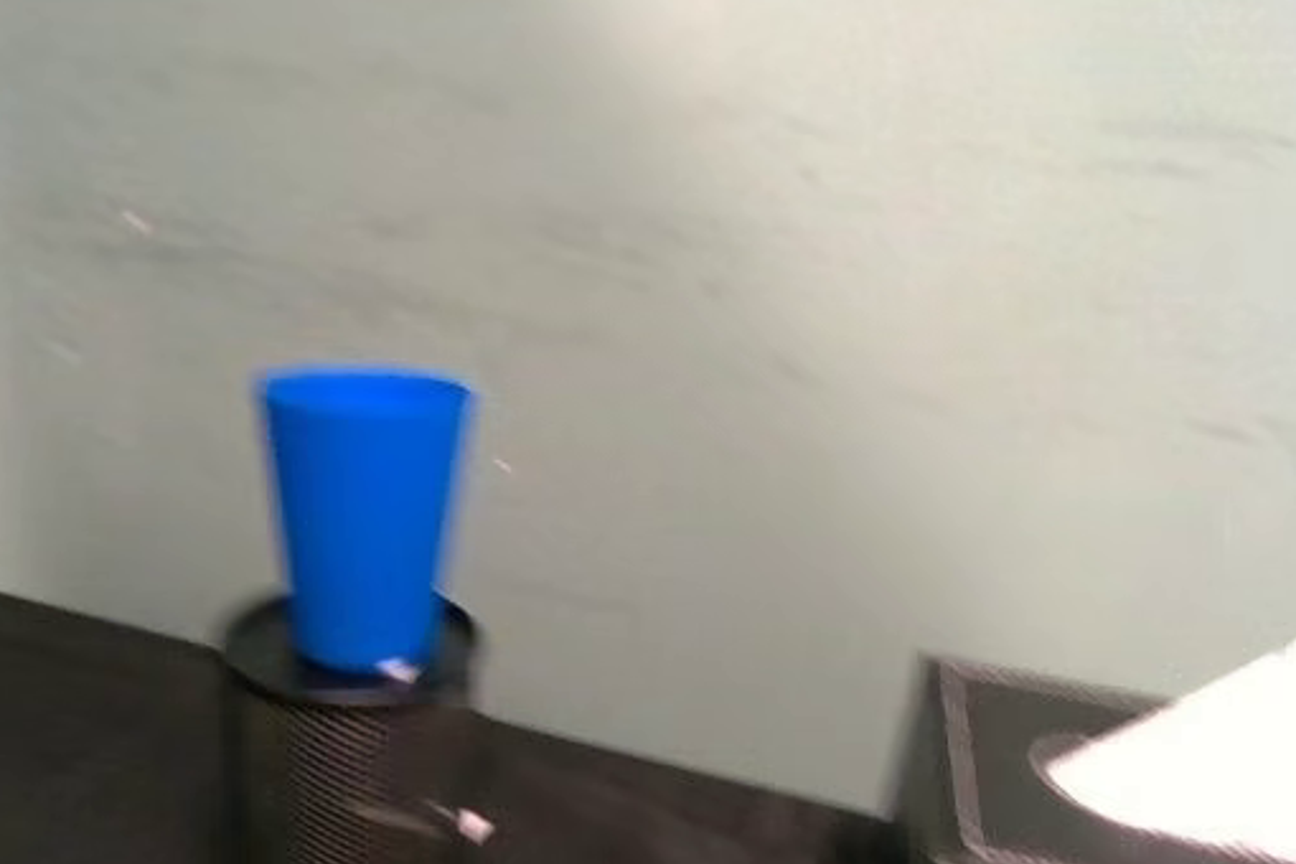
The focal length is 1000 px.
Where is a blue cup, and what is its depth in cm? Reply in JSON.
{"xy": [367, 435], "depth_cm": 26.4}
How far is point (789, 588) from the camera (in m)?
0.675
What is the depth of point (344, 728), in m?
0.282
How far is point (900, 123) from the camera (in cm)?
55.7
